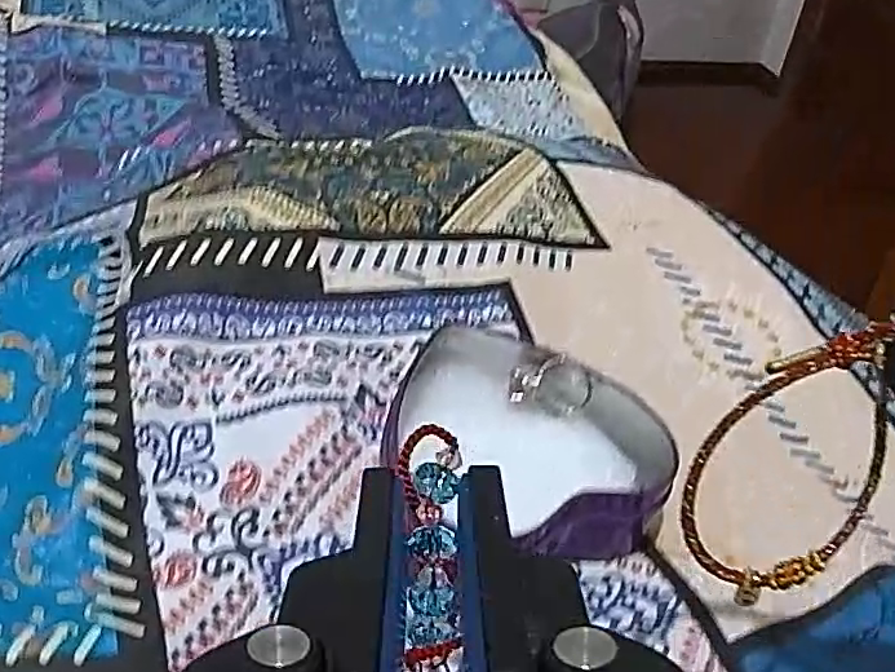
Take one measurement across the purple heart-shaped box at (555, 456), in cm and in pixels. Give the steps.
Physical size ≈ 9.5 cm
Edge pixels: (410, 371), (655, 515)
Size in pixels = √((655 - 410)² + (515 - 371)²) = 284 px
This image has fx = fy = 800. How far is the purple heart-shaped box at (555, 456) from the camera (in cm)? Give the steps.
Distance from the camera = focal length × physical size / size in pixels = 800 × 9.5 / 284 = 26.8 cm
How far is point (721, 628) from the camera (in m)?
0.229
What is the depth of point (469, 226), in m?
0.383
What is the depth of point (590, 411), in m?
0.278
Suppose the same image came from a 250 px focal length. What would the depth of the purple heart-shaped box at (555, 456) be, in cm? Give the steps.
Distance from the camera = focal length × physical size / size in pixels = 250 × 9.5 / 284 = 8.4 cm
